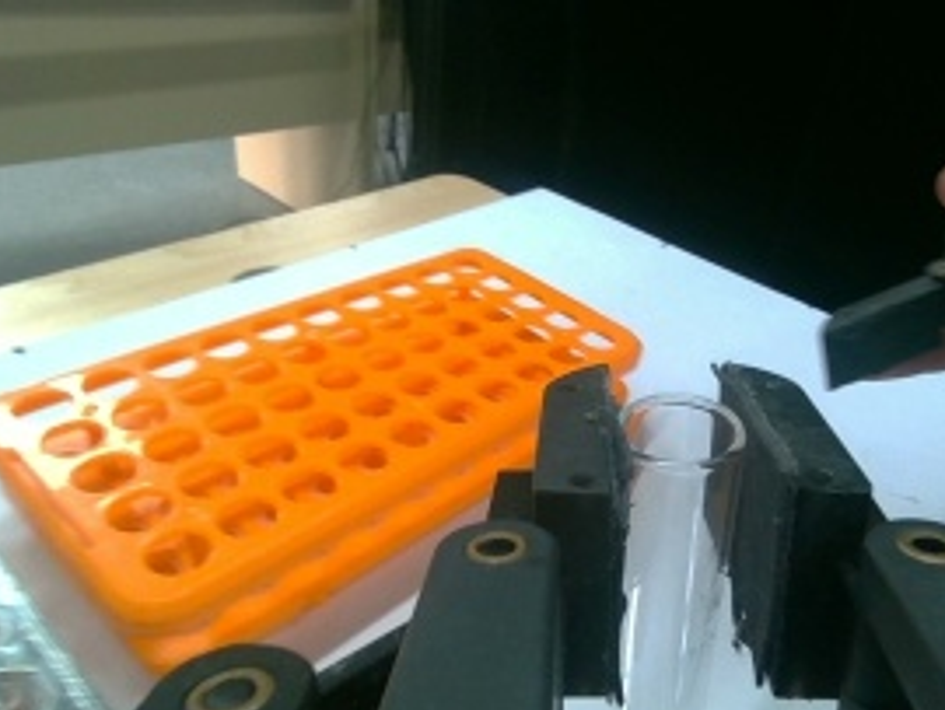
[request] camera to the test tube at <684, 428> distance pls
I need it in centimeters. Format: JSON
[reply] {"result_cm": 10.0}
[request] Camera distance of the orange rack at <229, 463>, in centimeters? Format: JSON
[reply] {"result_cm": 25.6}
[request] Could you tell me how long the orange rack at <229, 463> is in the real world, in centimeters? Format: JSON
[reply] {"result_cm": 23.7}
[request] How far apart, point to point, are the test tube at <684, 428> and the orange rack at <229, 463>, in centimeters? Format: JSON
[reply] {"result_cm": 20.6}
